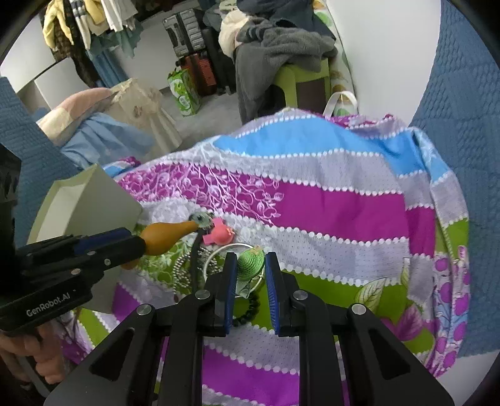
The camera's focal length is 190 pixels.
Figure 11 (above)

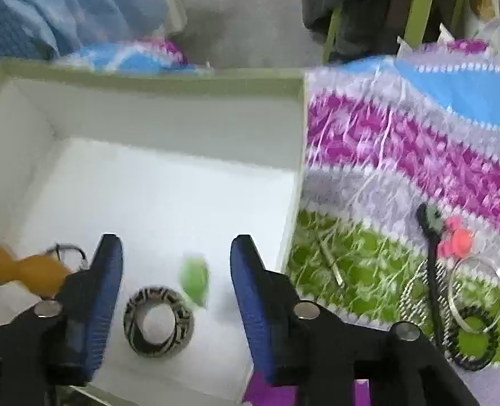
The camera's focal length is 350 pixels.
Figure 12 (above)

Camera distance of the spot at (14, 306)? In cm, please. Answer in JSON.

{"result_cm": 22.5}

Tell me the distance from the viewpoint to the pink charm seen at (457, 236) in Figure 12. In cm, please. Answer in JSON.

{"result_cm": 24.3}

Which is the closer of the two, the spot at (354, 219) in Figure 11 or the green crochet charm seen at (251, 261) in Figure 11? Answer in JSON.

{"result": "green crochet charm seen at (251, 261) in Figure 11"}

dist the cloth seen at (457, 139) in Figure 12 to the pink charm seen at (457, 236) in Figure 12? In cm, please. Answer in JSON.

{"result_cm": 8.8}

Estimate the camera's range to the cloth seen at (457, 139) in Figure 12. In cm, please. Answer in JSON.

{"result_cm": 27.2}

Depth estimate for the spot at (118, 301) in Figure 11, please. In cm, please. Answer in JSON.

{"result_cm": 19.4}

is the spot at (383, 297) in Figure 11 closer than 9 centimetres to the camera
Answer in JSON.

{"result": false}

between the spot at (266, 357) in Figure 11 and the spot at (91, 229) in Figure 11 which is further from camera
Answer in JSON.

{"result": "spot at (91, 229) in Figure 11"}

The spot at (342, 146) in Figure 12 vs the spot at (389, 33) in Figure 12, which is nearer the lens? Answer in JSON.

{"result": "spot at (342, 146) in Figure 12"}

